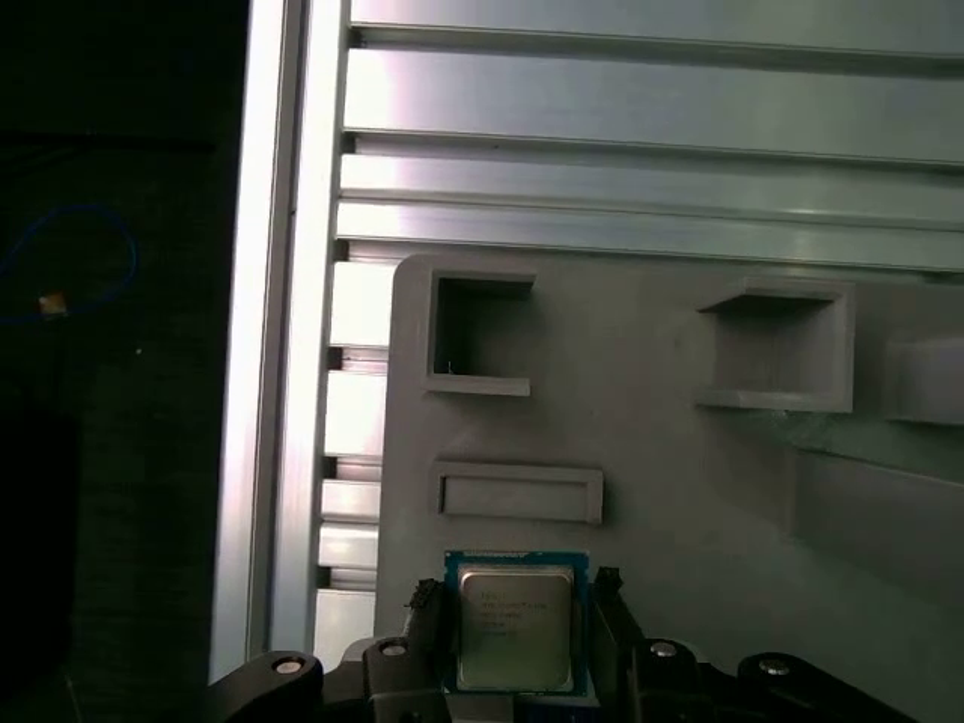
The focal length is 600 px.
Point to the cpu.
(514, 628)

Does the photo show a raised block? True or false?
true

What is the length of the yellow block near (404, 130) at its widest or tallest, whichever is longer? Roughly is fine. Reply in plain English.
I don't see a yellow block.

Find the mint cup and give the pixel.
I'd need a view that shows the mint cup, and this one doesn't.

